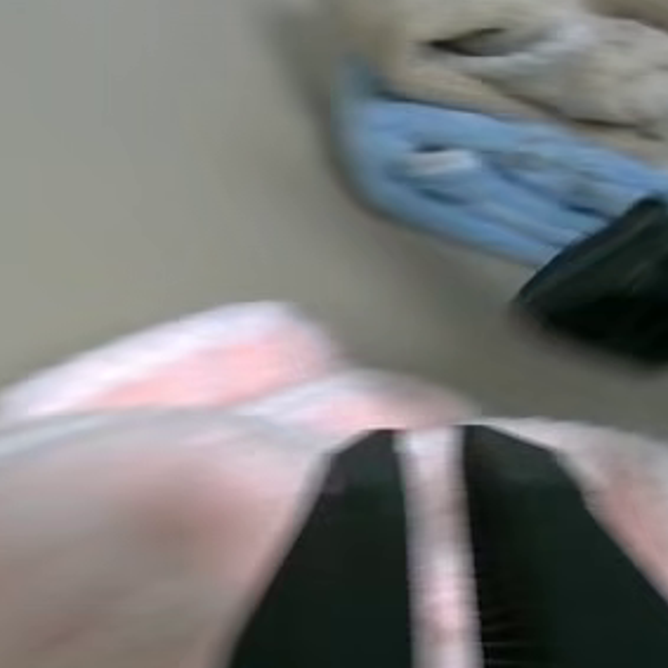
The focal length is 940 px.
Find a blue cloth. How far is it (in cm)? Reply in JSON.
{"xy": [515, 190], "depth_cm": 36.9}
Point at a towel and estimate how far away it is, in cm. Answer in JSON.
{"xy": [475, 22], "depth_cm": 36.6}
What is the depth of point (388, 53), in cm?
35.8
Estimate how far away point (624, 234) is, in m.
0.191
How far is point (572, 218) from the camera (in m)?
0.374
